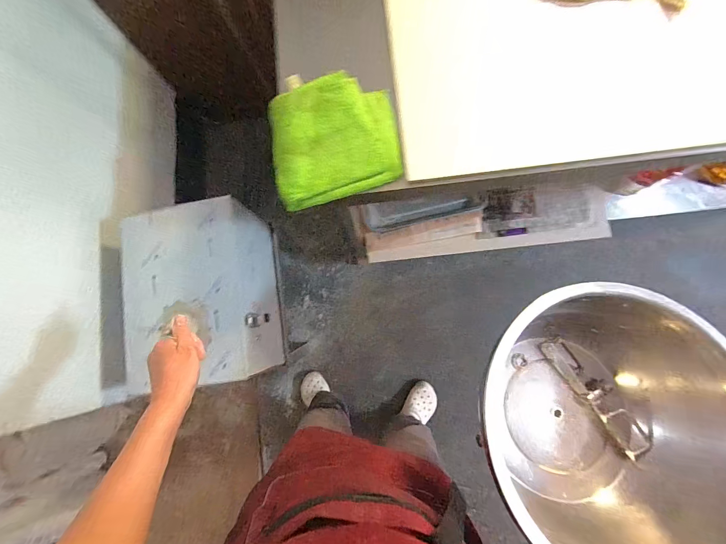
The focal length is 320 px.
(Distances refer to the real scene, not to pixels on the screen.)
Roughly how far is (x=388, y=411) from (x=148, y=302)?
957mm

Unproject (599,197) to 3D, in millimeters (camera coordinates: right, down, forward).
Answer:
(787, -250, 1070)

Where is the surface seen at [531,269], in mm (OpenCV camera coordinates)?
(671, -11, 1282)

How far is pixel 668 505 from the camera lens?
533 mm

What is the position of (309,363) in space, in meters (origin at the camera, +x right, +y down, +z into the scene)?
(-0.231, 0.397, 1.390)

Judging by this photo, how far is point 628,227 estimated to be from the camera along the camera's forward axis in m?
1.276

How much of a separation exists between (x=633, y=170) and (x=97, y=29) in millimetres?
1863

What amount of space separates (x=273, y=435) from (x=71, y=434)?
775 millimetres

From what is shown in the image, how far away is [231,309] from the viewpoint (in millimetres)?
780

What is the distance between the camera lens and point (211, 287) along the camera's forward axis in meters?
0.807

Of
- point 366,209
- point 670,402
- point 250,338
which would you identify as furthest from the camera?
point 366,209

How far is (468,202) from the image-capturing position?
3.511 ft

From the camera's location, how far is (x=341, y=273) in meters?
1.421

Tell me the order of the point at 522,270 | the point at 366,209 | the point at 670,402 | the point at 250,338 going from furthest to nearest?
1. the point at 522,270
2. the point at 366,209
3. the point at 250,338
4. the point at 670,402

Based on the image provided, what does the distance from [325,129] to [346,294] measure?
931 mm

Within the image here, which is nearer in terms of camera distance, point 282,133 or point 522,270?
point 282,133

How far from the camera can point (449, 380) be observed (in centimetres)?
129.7

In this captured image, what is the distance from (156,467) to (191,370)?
0.118 metres

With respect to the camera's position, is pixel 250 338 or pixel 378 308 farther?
pixel 378 308

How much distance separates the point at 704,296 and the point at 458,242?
134.9cm

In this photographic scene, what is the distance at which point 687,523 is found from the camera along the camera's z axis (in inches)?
19.92

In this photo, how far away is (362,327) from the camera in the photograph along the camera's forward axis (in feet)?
4.579
